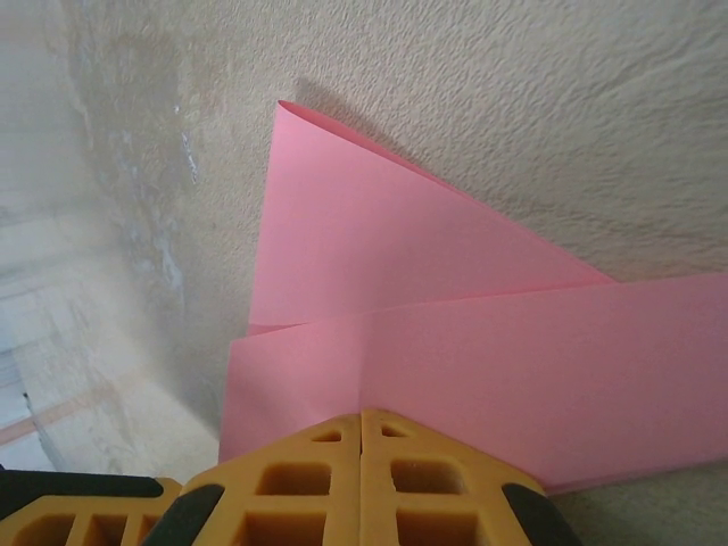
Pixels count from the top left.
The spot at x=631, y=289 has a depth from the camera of 5 cm.
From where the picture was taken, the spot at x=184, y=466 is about 19 cm away.
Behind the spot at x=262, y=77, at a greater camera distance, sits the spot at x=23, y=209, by 18 cm.
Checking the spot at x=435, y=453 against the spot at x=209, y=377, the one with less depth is the spot at x=435, y=453.
